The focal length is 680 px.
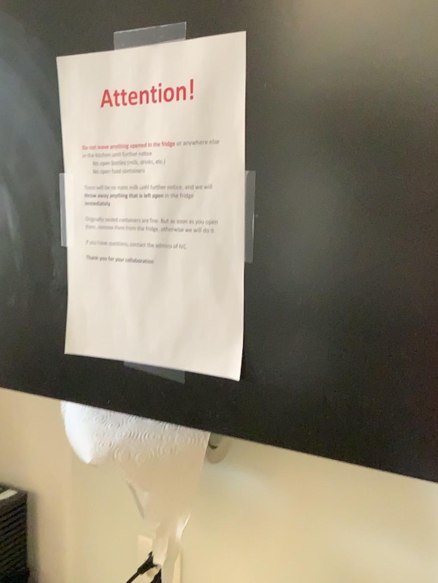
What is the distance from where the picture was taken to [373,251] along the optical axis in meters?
0.52

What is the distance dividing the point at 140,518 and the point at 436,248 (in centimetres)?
61

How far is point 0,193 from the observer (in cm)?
74

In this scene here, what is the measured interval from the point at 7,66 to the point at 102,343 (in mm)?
310

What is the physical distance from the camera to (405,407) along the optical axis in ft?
1.72

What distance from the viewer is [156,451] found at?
910mm

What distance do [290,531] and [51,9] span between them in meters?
0.77

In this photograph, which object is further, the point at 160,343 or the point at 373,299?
the point at 160,343

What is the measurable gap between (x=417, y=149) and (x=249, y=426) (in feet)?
0.90

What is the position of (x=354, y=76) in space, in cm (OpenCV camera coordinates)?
(10, -16, 51)

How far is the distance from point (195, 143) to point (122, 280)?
157mm

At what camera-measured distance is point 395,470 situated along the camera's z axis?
22.1 inches

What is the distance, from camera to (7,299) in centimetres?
76

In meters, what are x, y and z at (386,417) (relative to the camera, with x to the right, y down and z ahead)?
(0.13, 0.10, 0.54)

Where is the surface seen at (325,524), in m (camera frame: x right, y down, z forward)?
(0.15, 0.33, 0.98)

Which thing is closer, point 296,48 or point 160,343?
point 296,48

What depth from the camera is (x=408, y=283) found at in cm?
51

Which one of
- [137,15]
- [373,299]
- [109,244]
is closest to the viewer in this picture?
[373,299]

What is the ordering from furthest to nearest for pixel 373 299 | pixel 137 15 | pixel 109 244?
pixel 109 244 > pixel 137 15 > pixel 373 299

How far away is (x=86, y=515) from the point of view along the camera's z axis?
124cm

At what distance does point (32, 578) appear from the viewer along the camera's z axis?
1295mm

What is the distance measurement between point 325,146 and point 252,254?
0.11 metres
